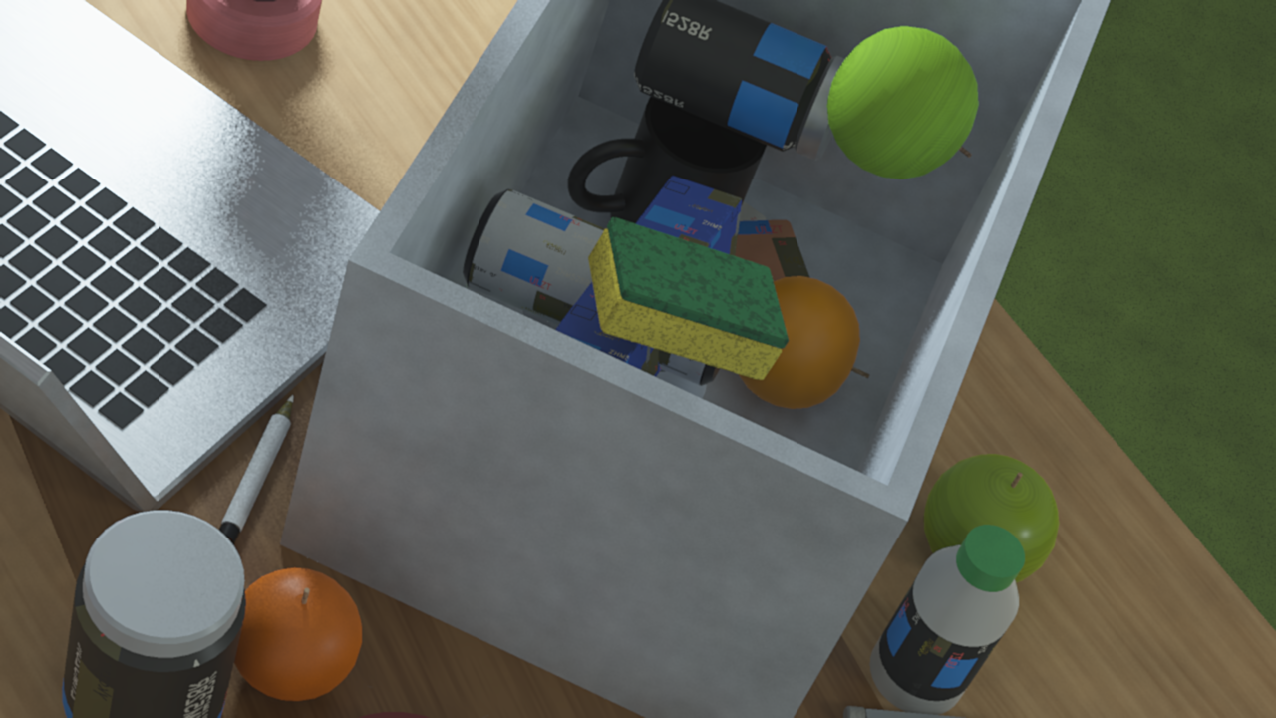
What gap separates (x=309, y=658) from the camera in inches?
44.57

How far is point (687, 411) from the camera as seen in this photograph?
1.049 meters

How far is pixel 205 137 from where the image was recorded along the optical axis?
135.5cm

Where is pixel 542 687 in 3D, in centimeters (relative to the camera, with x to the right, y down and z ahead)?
(-4.6, 15.9, 120.8)

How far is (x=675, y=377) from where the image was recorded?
1.239 meters

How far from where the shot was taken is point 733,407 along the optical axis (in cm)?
134.1

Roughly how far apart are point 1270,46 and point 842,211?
1349 mm

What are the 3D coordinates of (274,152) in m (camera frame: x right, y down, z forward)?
(-0.198, -0.113, 1.361)

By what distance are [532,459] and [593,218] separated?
322mm

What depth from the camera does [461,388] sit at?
3.566 feet

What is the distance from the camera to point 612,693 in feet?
3.963

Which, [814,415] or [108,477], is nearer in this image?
[108,477]

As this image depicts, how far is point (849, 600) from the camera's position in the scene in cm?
109.3

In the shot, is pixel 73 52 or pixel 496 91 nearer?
pixel 496 91

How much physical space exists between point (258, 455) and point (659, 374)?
0.203 metres

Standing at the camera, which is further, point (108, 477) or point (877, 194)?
point (877, 194)

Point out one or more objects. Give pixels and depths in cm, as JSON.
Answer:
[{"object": "pen", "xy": [256, 473], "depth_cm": 123.2}, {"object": "jar", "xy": [155, 620], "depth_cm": 105.4}]

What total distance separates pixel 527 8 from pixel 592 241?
0.119m
